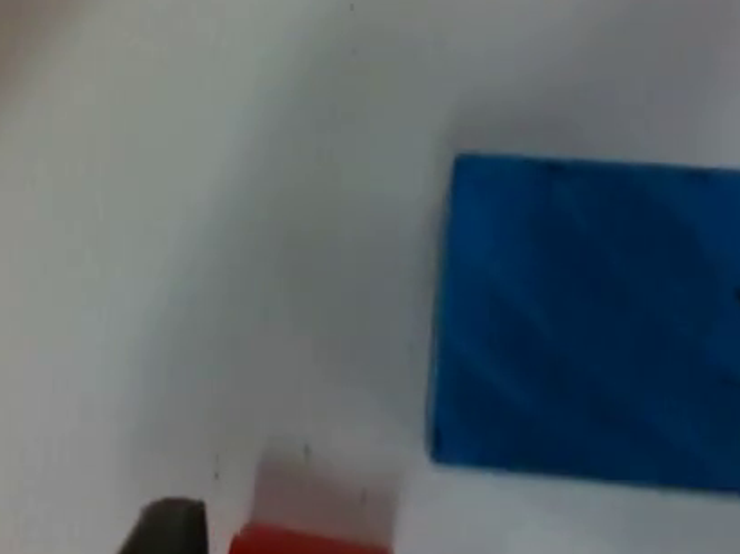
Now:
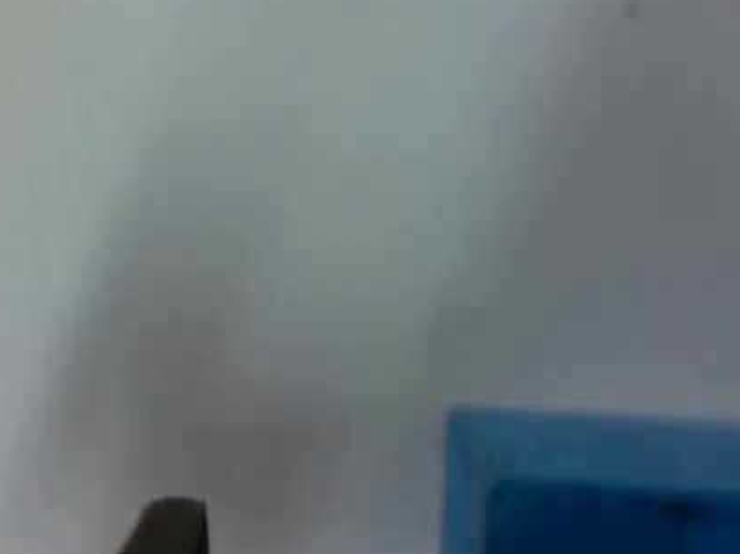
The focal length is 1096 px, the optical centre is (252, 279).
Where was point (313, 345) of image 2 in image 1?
[352, 155]
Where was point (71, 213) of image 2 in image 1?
[203, 72]
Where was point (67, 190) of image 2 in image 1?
[201, 57]
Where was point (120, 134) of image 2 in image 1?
[236, 24]
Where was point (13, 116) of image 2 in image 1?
[170, 12]
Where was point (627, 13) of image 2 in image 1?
out of view
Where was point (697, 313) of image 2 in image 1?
[593, 139]
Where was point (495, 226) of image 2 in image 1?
[470, 85]
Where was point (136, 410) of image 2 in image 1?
[239, 193]
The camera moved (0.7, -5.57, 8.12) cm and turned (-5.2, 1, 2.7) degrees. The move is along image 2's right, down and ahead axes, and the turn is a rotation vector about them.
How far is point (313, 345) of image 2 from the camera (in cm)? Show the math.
Match in image 1: (352, 155)
Lens distortion: small
Corrected for the turn = (352, 155) rotated by (5.2, -1, -2.7) degrees = (326, 49)
Shift in y = 49 - 345 = -296 px
Pixels from centre = 49 - 279 = -230 px
Depth = (focal length * move down - pixels from centre * move ahead) / shift = (1096 * (-5.57) - (-230) * 8.12) / (-296) = (-6104.72 - (-1867.6)) / (-296) = -4237.12 / (-296) = 14.3 cm
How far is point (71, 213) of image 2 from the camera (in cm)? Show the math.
Match in image 1: (203, 72)
Lens distortion: small
Corrected for the turn = (203, 72) rotated by (5.2, -1, -2.7) degrees = (170, -30)
Shift in y = -30 - 213 = -243 px
Pixels from centre = -30 - 279 = -309 px
Depth = (focal length * move down - pixels from centre * move ahead) / shift = (1096 * (-5.57) - (-309) * 8.12) / (-243) = (-6104.72 - (-2509.08)) / (-243) = -3595.64 / (-243) = 14.8 cm
